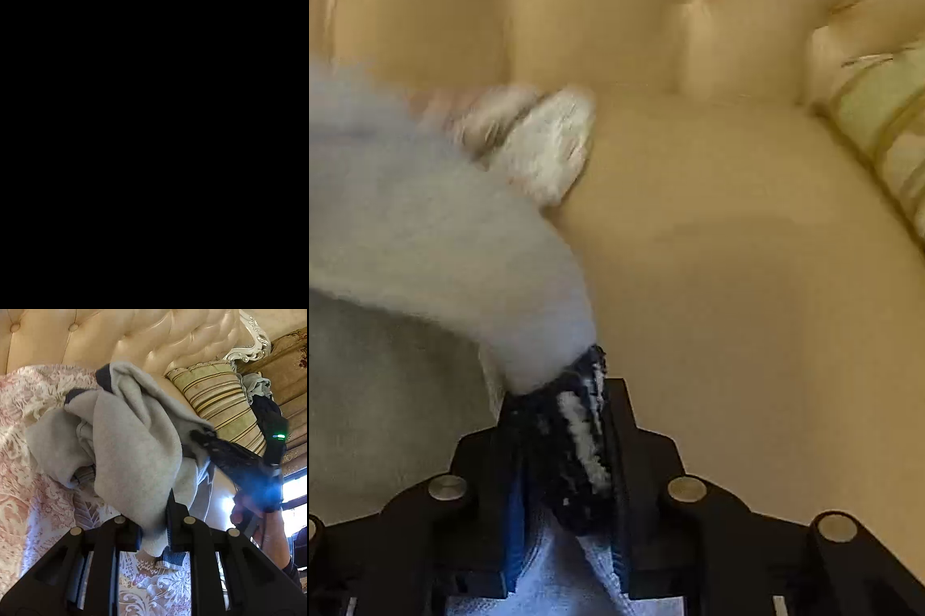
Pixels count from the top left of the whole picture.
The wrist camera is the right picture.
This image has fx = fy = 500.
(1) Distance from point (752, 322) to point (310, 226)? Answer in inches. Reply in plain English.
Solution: Estimated: 7.4 inches.
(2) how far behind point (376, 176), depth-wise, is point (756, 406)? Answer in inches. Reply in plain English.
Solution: I'd say 3.3 inches.
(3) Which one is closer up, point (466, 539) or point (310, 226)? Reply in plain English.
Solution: Point (466, 539) sits closer.
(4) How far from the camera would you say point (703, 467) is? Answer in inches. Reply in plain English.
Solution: Maybe 7.3 inches.
